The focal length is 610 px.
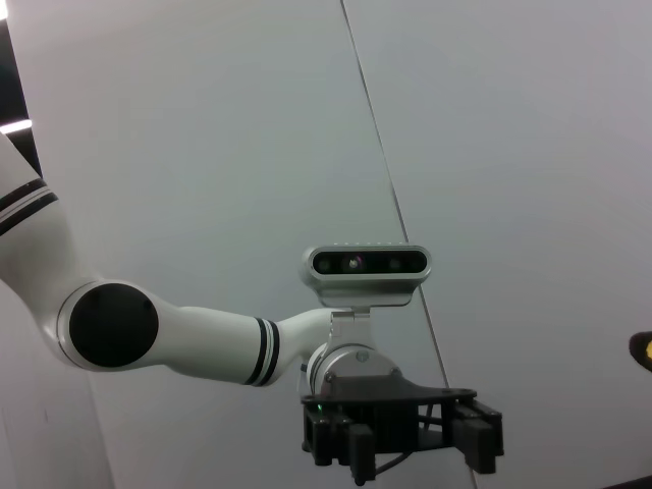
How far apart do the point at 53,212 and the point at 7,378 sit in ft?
1.302

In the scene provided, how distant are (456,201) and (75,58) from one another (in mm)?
455

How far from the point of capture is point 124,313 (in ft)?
1.413

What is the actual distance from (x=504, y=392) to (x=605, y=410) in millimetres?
111

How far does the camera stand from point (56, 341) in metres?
0.420

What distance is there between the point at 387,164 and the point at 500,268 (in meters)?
0.171

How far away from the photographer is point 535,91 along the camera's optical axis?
69.6 cm

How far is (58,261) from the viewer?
0.425m

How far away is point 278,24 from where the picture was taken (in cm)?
69.5

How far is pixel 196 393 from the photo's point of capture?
0.668m

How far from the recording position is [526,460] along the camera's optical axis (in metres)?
0.677

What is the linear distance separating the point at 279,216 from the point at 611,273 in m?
0.373

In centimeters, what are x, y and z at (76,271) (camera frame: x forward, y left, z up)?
(43.3, 17.8, -1.8)

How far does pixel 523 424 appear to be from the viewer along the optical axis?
2.228 ft

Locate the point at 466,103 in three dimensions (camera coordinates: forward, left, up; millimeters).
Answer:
(693, -149, 160)

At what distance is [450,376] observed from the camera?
68.1 centimetres

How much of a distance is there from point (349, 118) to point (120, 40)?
0.889 ft

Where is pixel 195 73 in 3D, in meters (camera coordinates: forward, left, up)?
(0.693, 0.154, 0.192)
